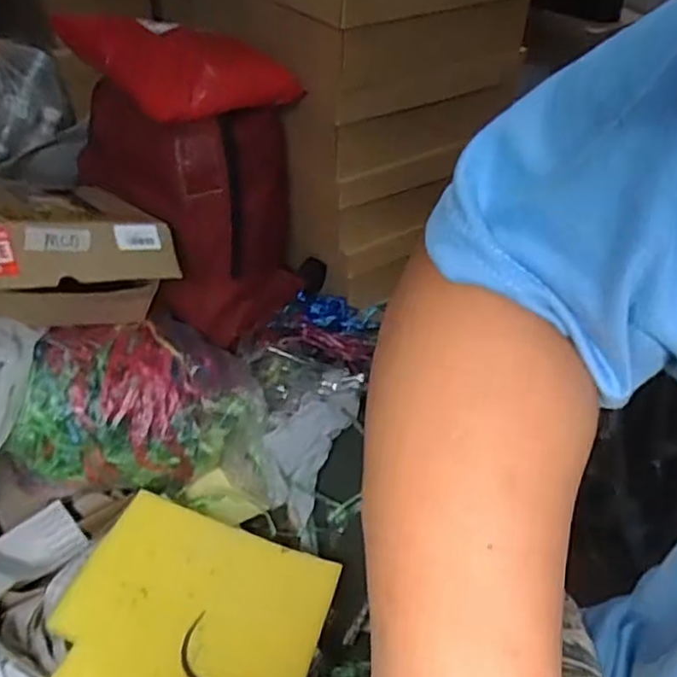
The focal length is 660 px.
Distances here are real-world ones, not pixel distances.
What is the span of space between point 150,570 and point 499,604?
2.113 ft

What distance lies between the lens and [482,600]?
0.635 feet

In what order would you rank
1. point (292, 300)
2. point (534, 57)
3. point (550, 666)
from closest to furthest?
1. point (550, 666)
2. point (292, 300)
3. point (534, 57)

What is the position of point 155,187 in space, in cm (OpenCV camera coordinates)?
(-22.2, -18.4, 80.4)

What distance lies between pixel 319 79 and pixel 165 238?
26.6 cm

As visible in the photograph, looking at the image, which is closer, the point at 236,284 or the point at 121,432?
the point at 121,432

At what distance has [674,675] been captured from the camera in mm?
258

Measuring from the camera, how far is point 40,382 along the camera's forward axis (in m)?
0.734

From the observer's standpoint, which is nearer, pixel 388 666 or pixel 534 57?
pixel 388 666

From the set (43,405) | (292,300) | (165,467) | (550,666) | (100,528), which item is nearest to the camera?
(550,666)

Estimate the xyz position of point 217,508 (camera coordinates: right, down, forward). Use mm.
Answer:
(-159, 224, 873)

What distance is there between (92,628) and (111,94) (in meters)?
0.612

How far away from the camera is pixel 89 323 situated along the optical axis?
79.2 cm

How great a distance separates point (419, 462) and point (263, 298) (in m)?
0.794

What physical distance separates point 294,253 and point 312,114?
0.866 feet

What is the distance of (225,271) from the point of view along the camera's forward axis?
886 mm

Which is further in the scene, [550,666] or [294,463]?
[294,463]

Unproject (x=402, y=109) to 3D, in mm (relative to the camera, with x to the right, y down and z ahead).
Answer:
(82, -293, 837)

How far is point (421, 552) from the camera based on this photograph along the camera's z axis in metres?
0.205

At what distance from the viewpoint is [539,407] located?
21.4cm

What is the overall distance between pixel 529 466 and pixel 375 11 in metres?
0.650

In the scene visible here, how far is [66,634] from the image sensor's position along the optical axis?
2.316 ft

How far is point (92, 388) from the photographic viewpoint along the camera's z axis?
0.756 metres
